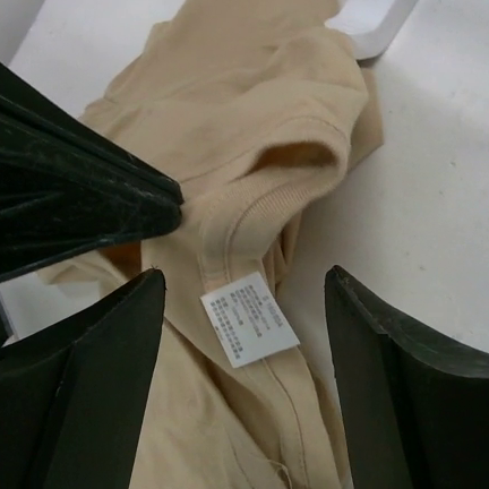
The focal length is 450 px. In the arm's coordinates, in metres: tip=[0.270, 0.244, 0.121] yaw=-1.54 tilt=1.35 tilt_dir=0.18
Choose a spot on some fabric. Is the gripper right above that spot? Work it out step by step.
Fabric: at (236, 56)
Going straight down, the gripper lands at: (265, 287)
Offset right in the image ≈ -0.063 m
Offset up in the image ≈ 0.194 m
Image right, in the arm's axes = (cos(yaw), sin(yaw)) = (cos(-1.54), sin(-1.54)) = (0.031, -1.000)
Image up, in the arm's axes = (-sin(yaw), cos(yaw)) = (1.000, 0.031)
Move = offset right · image right + offset up · image up = -0.063 · (0.031, -1.000) + 0.194 · (1.000, 0.031) = (0.192, 0.069) m
Goal = tip + move = (0.270, 0.244) + (0.192, 0.069) = (0.462, 0.313) m
Length of the move = √(0.192² + 0.069²) = 0.204 m
Lined up (within 0.02 m)? 0.204 ≥ 0.02, so no
